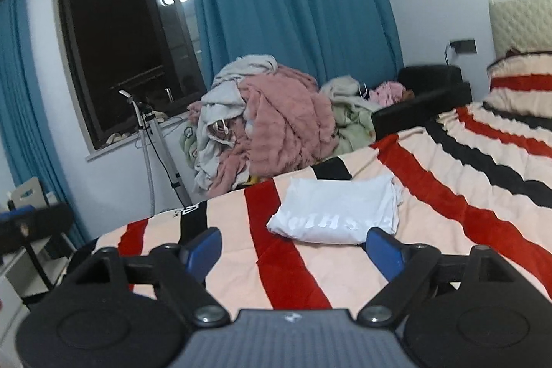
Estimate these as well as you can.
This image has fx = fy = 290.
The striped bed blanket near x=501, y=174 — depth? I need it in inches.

21.8 inches.

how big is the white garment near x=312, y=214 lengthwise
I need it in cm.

25.6 centimetres.

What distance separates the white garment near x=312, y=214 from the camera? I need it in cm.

57.7 centimetres.

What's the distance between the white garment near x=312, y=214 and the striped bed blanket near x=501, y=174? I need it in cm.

46.8 centimetres.

